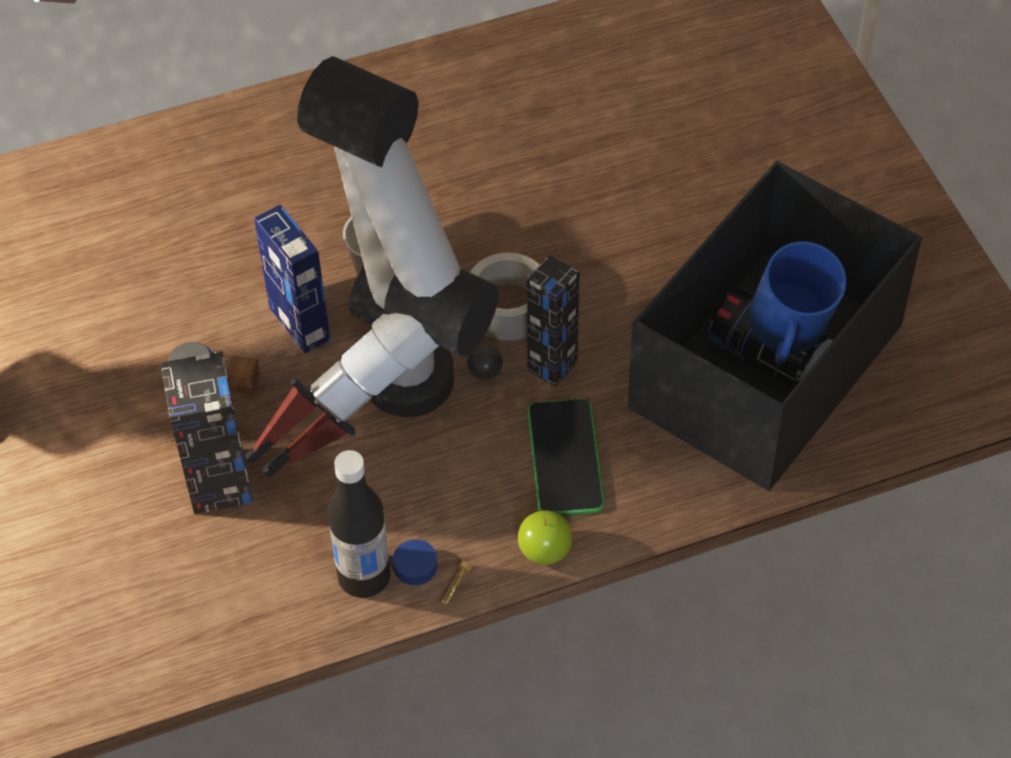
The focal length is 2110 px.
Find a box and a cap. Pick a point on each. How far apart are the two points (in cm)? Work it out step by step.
Box: at (553, 320), depth ≈ 243.2 cm
Cap: at (414, 562), depth ≈ 237.5 cm
Difference across the image ≈ 31.6 cm
Depth difference = 243.2 - 237.5 = 5.7 cm
Distance = √(difference across the image² + depth difference²) = √(31.6² + 5.7²) = 32.1 cm
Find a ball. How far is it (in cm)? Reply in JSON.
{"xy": [484, 362], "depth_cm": 251.0}
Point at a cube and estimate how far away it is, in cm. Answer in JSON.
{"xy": [243, 374], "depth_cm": 251.4}
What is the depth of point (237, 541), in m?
2.415
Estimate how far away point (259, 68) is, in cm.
386.5
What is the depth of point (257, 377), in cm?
254.1
